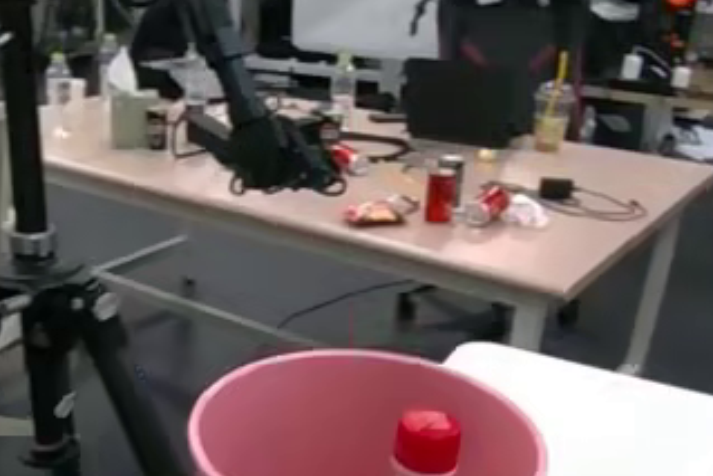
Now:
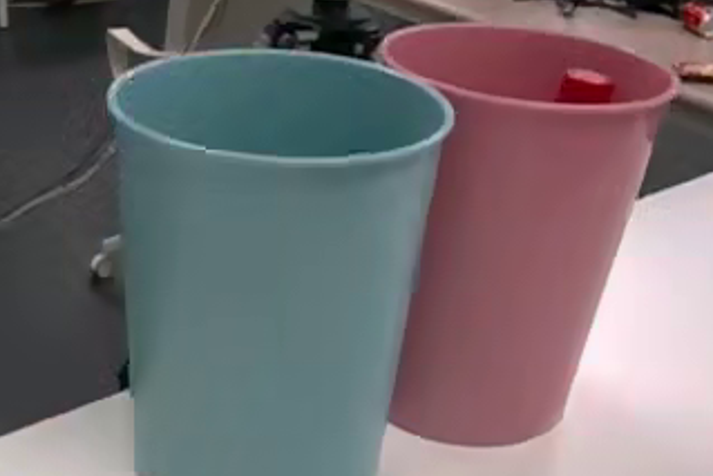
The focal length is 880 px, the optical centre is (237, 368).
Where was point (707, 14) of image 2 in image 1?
[352, 153]
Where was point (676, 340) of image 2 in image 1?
out of view
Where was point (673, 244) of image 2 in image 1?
hidden
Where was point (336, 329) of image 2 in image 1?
out of view
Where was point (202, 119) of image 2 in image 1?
out of view
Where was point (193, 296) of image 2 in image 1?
out of view
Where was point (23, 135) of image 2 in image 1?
out of view
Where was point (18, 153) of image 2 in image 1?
out of view
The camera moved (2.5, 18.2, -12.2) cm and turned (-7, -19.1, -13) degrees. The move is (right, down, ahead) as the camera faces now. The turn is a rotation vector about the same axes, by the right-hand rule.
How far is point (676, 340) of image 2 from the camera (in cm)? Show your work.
Same point in image 1: out of view, so can't triangulate
Depth ≈ 67.2 cm
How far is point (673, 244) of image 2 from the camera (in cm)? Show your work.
Same point in image 1: hidden, so can't triangulate
Depth ≈ 81.3 cm
